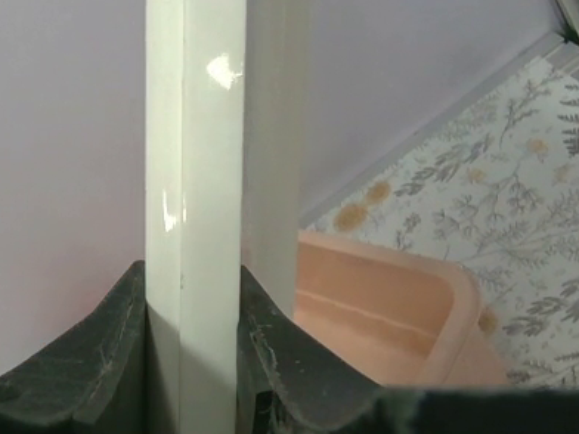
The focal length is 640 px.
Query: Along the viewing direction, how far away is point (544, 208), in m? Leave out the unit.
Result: 0.584
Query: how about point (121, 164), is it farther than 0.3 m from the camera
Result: Yes
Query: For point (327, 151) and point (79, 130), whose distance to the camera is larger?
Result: point (327, 151)
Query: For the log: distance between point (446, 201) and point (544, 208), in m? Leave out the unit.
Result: 0.092
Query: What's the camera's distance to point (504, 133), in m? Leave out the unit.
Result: 0.661
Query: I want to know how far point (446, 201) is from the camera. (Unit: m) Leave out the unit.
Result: 0.648
